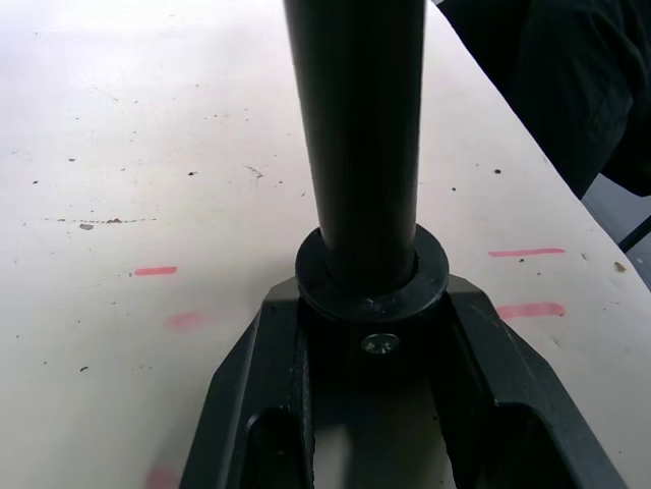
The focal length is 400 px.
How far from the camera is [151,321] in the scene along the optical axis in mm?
99

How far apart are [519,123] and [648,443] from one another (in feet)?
0.412

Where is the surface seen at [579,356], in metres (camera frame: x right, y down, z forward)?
(0.060, 0.026, 0.093)

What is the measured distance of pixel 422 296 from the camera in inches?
2.74

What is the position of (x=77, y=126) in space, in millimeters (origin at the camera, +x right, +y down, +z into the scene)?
(-99, -48, 160)

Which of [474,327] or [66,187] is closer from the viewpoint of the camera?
[474,327]

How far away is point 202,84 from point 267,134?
0.052m

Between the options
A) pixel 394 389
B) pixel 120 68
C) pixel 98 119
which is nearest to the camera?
pixel 394 389

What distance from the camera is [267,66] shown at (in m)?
0.193

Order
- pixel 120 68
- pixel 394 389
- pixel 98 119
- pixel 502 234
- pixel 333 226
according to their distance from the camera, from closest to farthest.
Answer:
pixel 333 226 → pixel 394 389 → pixel 502 234 → pixel 98 119 → pixel 120 68

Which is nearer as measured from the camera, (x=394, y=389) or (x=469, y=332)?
(x=469, y=332)

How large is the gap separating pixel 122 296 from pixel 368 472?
0.074 meters

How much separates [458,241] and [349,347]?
0.201 feet

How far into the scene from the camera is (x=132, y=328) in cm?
9.8

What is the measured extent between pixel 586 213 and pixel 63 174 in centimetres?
17.8

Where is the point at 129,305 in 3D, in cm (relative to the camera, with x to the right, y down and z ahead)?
(-5.0, 1.5, 10.3)

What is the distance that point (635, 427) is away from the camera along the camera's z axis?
8.2 centimetres

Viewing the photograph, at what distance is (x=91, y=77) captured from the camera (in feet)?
0.609

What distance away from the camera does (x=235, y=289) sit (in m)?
0.105

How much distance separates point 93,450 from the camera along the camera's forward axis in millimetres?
79

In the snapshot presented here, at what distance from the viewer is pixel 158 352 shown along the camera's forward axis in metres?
0.093

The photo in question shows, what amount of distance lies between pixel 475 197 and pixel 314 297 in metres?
0.085
